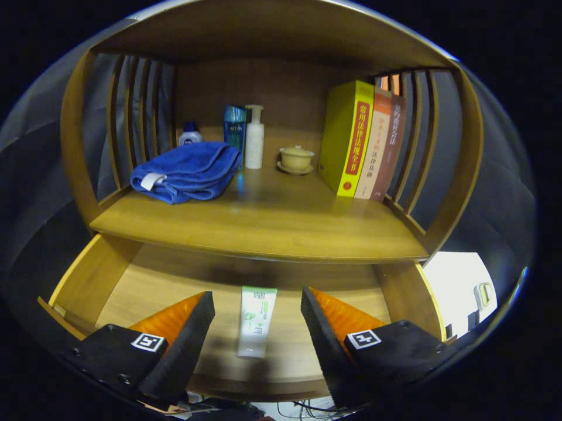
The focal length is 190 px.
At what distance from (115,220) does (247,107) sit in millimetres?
416

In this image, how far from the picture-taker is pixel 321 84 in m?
0.42

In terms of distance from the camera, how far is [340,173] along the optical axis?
39.5 centimetres

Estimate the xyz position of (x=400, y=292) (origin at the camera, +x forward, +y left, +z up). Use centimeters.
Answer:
(27.4, -22.9, -16.9)

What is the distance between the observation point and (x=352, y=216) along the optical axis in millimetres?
316

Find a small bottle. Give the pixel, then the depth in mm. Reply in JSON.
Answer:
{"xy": [189, 135], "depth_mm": 440}

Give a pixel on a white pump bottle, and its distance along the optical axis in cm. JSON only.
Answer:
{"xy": [254, 137], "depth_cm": 45.7}

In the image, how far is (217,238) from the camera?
0.22 metres

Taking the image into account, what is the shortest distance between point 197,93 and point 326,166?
17.06 inches

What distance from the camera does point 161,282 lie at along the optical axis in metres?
0.27

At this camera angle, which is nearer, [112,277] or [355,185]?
[112,277]

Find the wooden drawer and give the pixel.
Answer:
[95,280]

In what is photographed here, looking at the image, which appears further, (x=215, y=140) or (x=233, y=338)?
(x=215, y=140)

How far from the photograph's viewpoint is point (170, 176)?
28.2 cm

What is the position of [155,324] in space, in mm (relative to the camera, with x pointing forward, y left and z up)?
(73, 70, -76)

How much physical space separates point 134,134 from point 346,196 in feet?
1.63

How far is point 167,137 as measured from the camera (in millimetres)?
427

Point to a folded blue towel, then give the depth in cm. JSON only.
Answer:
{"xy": [188, 171], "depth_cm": 28.6}

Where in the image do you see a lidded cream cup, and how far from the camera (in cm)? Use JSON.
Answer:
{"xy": [296, 160], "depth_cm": 45.7}

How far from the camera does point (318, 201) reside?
35.3cm

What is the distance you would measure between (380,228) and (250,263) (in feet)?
0.83
